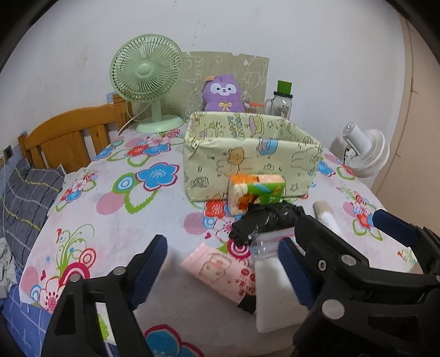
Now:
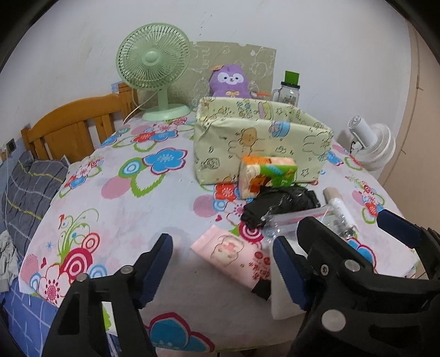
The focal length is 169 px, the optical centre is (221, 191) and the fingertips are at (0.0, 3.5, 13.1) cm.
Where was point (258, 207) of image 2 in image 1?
[246, 226]
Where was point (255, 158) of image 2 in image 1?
[243, 177]
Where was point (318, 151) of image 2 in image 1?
[307, 166]
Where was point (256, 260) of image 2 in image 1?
[243, 276]
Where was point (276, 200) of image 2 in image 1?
[263, 219]
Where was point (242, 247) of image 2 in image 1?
[229, 264]
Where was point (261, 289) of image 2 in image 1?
[247, 304]
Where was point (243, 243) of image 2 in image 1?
[230, 261]
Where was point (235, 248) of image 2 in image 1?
[223, 265]
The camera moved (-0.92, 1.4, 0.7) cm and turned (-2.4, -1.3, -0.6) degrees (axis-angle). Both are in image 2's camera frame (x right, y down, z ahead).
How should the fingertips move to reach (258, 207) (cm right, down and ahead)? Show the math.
Same point in image 1: (246, 226)
Lens distortion: small
Corrected for the turn = (246, 226) rotated by (2.4, 1.3, 0.6) degrees = (249, 219)
Parallax in y = 219 - 207 = 12 px
Pixels from centre = 219 - 191 = 28 px
Depth = (focal length * move down - pixels from centre * move ahead) / parallax = (169 * 1.4 - 28 * 0.7) / 12 = (236.6 - 19.6) / 12 = 217 / 12 = 18.1 cm
Right of the camera = (x - centre x) * depth / focal length = (258 - 221) * 18.1 / 169 = 4.0 cm
Down from the camera = (y - centre y) * depth / focal length = (207 - 191) * 18.1 / 169 = 1.7 cm
Offset = (right, down, depth) - fingertips = (4.0, 1.7, 18.1) - (0.0, 3.5, 13.1) = (4.0, -1.8, 5.0) cm
Would the fingertips close on that exact spot? no
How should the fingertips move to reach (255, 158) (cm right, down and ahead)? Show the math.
Same point in image 1: (243, 177)
Lens distortion: small
Corrected for the turn = (243, 177) rotated by (2.4, 1.3, 0.6) degrees = (247, 170)
Parallax in y = 170 - 158 = 12 px
Pixels from centre = 170 - 191 = -21 px
Depth = (focal length * move down - pixels from centre * move ahead) / parallax = (169 * 1.4 - (-21) * 0.7) / 12 = (236.6 - (-14.7)) / 12 = 251.3 / 12 = 20.9 cm
Right of the camera ≈ 4.4 cm
Down from the camera ≈ -4.3 cm
Offset = (right, down, depth) - fingertips = (4.4, -4.3, 20.9) - (0.0, 3.5, 13.1) = (4.4, -7.8, 7.8) cm
Would the fingertips close on that exact spot? no
